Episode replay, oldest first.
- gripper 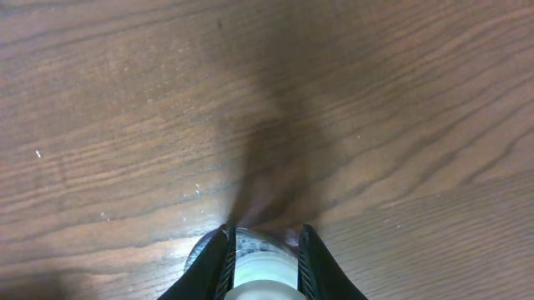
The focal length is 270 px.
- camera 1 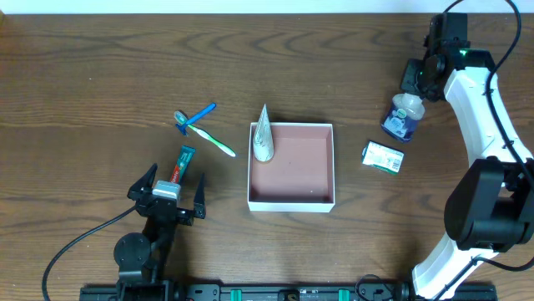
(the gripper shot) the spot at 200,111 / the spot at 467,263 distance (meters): 0.251
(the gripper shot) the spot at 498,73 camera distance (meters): 0.215
